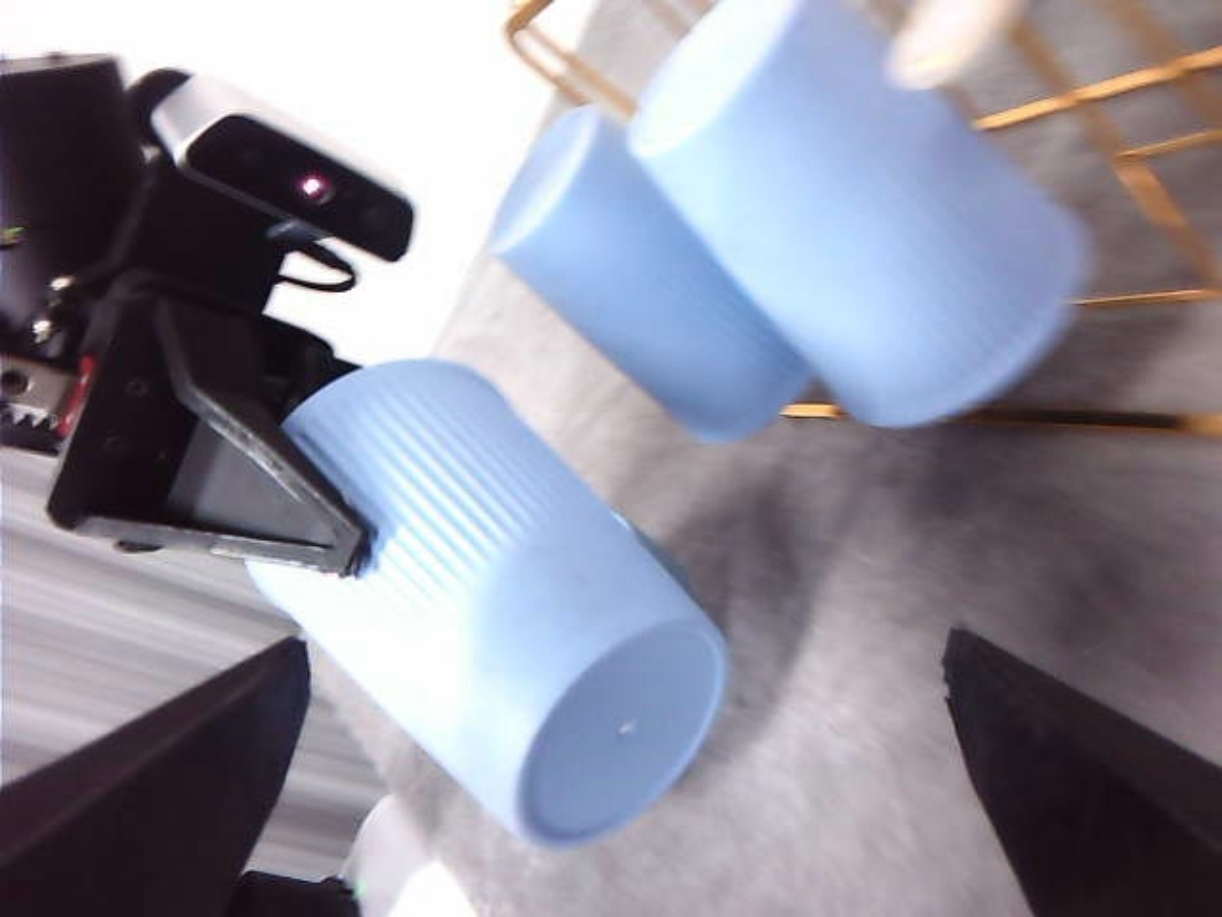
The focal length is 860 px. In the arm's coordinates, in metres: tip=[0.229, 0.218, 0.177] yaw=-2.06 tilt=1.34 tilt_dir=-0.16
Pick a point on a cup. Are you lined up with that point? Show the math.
Cup: at (497, 574)
Spot straight below the gripper: (1191, 899)
Error right in the picture ≈ -0.070 m
Error up in the picture ≈ 0.066 m
Picture right, in the arm's axes = (cos(yaw), sin(yaw)) = (cos(-2.06), sin(-2.06)) = (-0.470, -0.883)
Picture up, in the arm's axes = (-sin(yaw), cos(yaw)) = (0.883, -0.470)
Move = error right × picture right + error up × picture up = -0.070 × (-0.470, -0.883) + 0.066 × (0.883, -0.470) = (0.091, 0.031) m
Goal = tip + move = (0.229, 0.218) + (0.091, 0.031) = (0.320, 0.249) m
Distance to move = √(0.091² + 0.031²) = 0.096 m
Lined up (within 0.02 m)? 0.096 ≥ 0.02, so no
